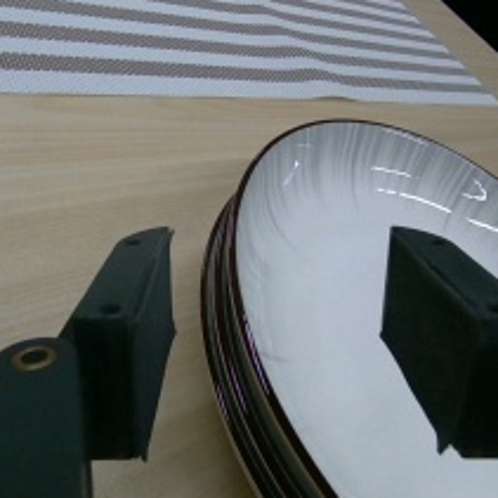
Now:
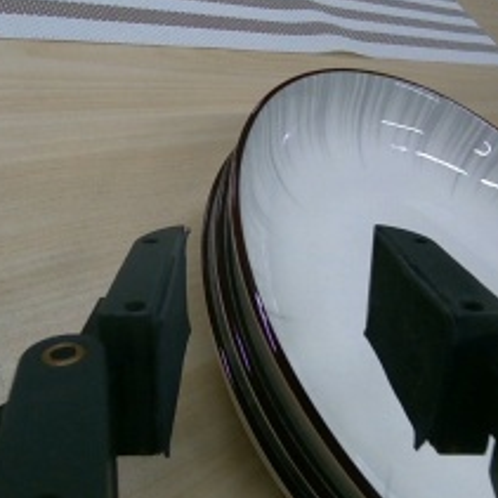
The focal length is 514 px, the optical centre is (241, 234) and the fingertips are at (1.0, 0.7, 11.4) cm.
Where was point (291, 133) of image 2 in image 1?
[287, 180]
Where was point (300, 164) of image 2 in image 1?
[296, 209]
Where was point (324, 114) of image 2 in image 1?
[319, 161]
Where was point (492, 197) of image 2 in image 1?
[481, 236]
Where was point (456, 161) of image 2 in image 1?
[446, 203]
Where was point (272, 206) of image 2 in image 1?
[268, 251]
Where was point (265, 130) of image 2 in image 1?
[263, 178]
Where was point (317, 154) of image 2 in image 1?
[312, 200]
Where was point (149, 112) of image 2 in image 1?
[150, 160]
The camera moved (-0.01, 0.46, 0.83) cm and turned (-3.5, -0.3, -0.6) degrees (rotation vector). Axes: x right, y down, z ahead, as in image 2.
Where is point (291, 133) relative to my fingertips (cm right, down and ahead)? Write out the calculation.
Same point in image 1: (287, 180)
Lens distortion: small, but the point shifts too little to triangulate reliably
Depth by eye ≈ 17.5 cm
Right of the camera = (x - centre x) · depth / focal length = (291 - 241) · 17.5 / 514 = 1.7 cm
Down from the camera = (y - centre y) · depth / focal length = (133 - 234) · 17.5 / 514 = -3.4 cm
From the fingertips = (right, down, depth) - fingertips = (1.7, -3.4, 17.5) - (1.0, 0.7, 11.4) = (0.7, -4.1, 6.1) cm
Between the fingers? no
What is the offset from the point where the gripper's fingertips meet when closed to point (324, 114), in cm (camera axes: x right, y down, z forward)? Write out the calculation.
Same point in image 1: (319, 161)
Lens distortion: small, but the point shifts too little to triangulate reliably
Depth by eye ≈ 18.5 cm
Right of the camera = (x - centre x) · depth / focal length = (324 - 241) · 18.5 / 514 = 3.0 cm
Down from the camera = (y - centre y) · depth / focal length = (114 - 234) · 18.5 / 514 = -4.3 cm
From the fingertips = (right, down, depth) - fingertips = (3.0, -4.3, 18.5) - (1.0, 0.7, 11.4) = (2.0, -5.0, 7.1) cm
Between the fingers? no
